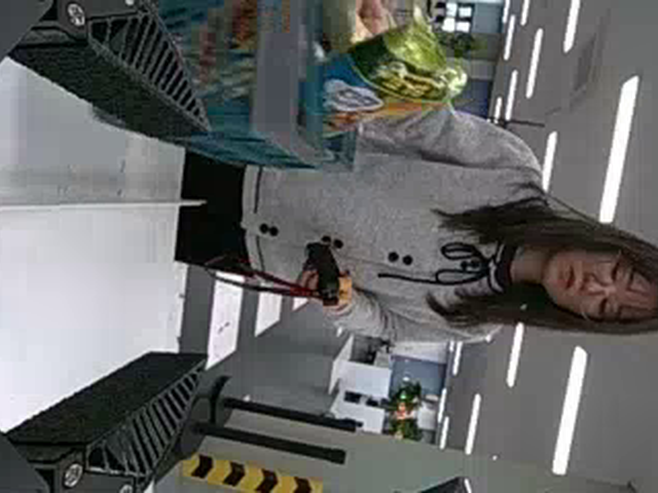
Calculate the distance from point (640, 198) to point (480, 85).
[A] 25.78 m
[B] 12.23 m
[C] 114.63 m
[D] 54.36 m

B

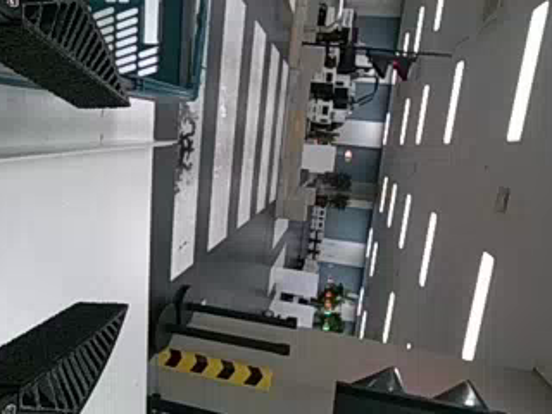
Calculate the distance from point (131, 197) to point (489, 347).
[A] 4.03 m
[B] 2.10 m

A

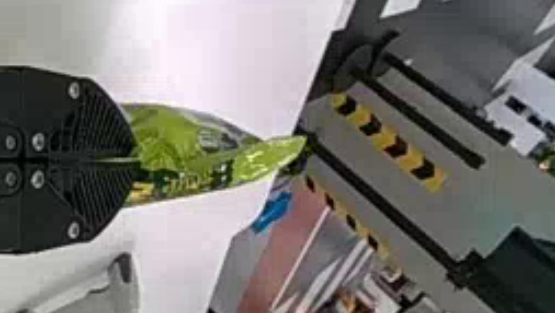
Calculate the distance from point (369, 167) to point (472, 119).
[A] 0.37 m
[B] 0.63 m

B

